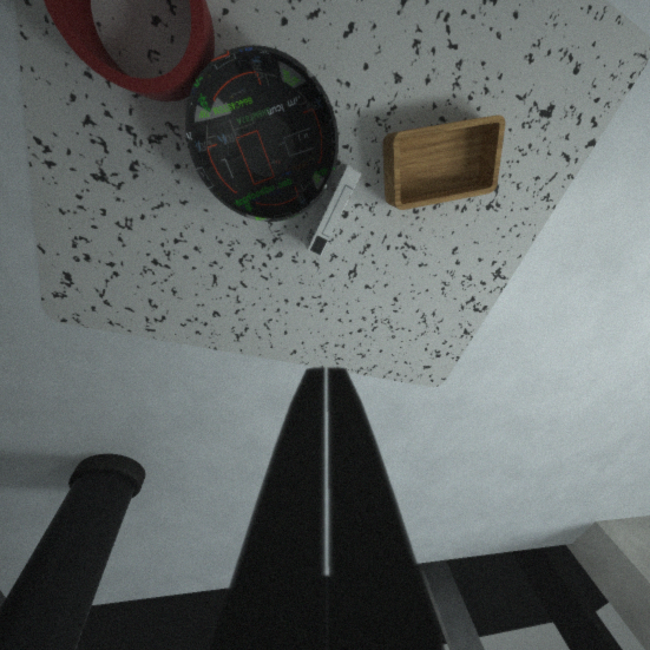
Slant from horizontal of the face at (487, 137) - 88 degrees
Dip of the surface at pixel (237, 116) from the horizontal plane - 35 degrees
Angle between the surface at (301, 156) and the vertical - 52 degrees
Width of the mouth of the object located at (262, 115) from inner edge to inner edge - 0.111m
